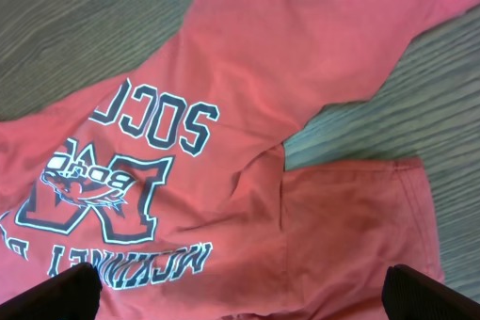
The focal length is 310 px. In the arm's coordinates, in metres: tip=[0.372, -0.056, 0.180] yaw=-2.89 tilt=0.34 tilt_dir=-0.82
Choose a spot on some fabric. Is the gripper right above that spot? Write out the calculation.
Fabric: at (236, 248)
Where the gripper would land: (277, 179)
Offset right in the picture ≈ -0.037 m
Offset up in the picture ≈ -0.069 m
Picture right, in the arm's axes = (cos(yaw), sin(yaw)) = (cos(-2.89), sin(-2.89)) = (-0.969, -0.249)
Picture up, in the arm's axes = (-sin(yaw), cos(yaw)) = (0.249, -0.969)
Move = offset right × picture right + offset up × picture up = -0.037 × (-0.969, -0.249) + (-0.069) × (0.249, -0.969) = (0.019, 0.076) m
New position = tip + move = (0.372, -0.056) + (0.019, 0.076) = (0.391, 0.020) m
Length of the move = √(0.019² + 0.076²) = 0.078 m
Lined up (within 0.02 m)? 0.078 ≥ 0.02, so no
